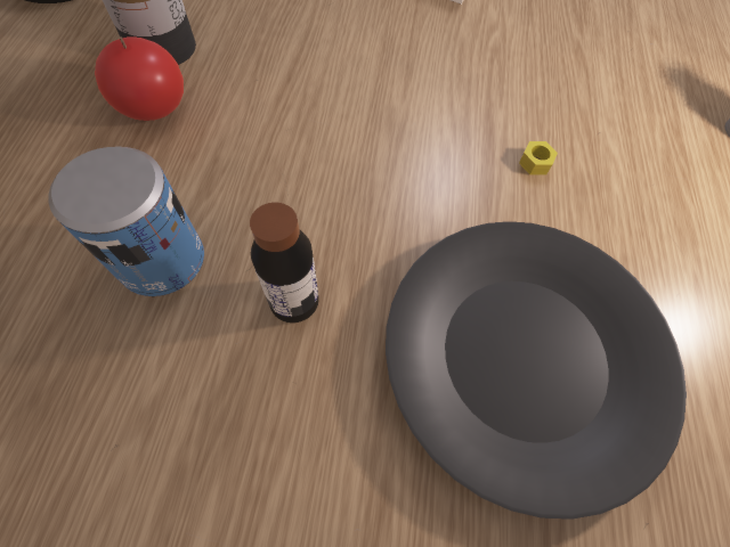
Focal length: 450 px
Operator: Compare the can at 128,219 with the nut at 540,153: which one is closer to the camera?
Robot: The can, by the look of it.
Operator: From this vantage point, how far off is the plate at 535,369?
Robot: The camera is 14.8 in from the plate at 535,369.
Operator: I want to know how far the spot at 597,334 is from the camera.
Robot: 15.4 in, roughly.
